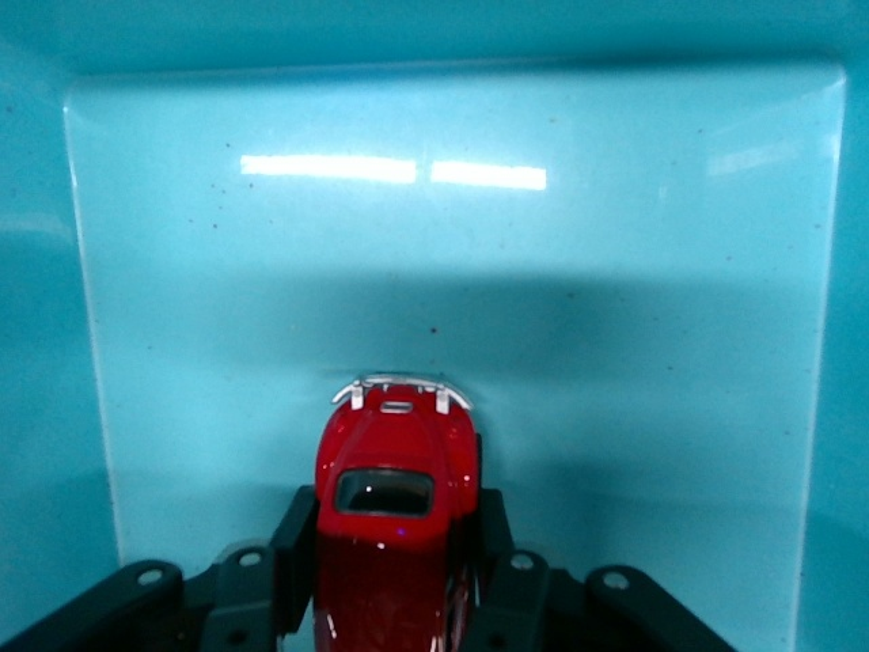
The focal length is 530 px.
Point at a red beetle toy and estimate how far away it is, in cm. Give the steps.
Location: (397, 504)
Endpoints: (319, 512), (471, 514)
Span in the image = sqrt((471 - 319)^2 + (514 - 512)^2) = 152 px
True span ≈ 3.8 cm
Depth = focal length * true span / span in the image = 530 * 3.8 / 152 = 13.2 cm
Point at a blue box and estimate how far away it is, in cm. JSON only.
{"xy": [448, 272], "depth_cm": 15.2}
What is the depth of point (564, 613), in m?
0.105
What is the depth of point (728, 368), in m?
0.153
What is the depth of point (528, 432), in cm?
15.9
